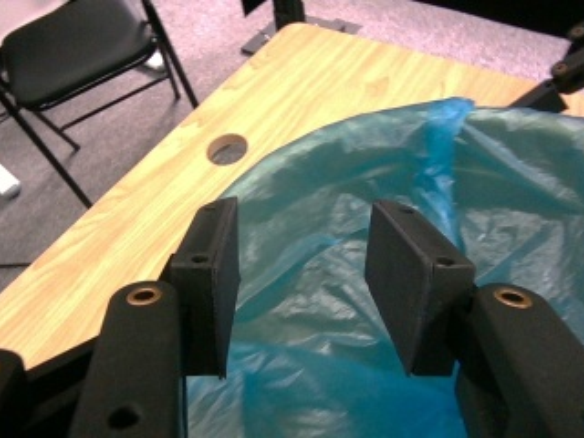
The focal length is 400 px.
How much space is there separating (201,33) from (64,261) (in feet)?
5.113

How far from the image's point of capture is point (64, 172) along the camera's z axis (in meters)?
1.049

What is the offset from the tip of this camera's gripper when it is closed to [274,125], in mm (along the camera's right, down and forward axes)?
(-24, -120, 359)

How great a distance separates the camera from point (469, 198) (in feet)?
0.592

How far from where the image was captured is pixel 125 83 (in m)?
1.548

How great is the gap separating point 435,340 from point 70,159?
1.565 metres

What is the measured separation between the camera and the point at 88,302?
1.225 ft

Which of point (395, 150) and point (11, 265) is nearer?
point (395, 150)

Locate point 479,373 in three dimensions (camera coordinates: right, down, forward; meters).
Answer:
(0.031, 0.026, 0.068)

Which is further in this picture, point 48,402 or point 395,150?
point 395,150

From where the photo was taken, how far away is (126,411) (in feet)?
0.154

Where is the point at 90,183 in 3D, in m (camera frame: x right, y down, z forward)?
(-0.684, -0.121, 1.302)

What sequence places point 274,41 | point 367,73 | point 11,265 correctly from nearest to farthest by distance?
point 367,73
point 274,41
point 11,265

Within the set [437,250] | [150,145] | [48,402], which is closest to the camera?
[48,402]

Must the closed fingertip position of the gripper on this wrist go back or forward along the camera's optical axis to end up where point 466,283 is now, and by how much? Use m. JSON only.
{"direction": "back", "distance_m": 0.038}

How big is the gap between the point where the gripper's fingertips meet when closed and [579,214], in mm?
124

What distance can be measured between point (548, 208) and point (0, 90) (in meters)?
1.118

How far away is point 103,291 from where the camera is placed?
0.378m

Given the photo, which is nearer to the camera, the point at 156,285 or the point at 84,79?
the point at 156,285

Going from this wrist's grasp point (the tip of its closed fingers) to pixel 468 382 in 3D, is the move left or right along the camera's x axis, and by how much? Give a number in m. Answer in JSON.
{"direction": "right", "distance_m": 0.028}

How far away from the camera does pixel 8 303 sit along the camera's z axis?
15.08 inches

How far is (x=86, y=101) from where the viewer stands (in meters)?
1.518

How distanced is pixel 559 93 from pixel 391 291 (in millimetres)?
204

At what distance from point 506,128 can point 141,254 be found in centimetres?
33.9

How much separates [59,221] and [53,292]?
0.991m

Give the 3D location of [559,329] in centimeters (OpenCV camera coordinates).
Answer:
(4.2, 1.7, 6.4)

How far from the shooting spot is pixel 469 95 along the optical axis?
45.4 cm
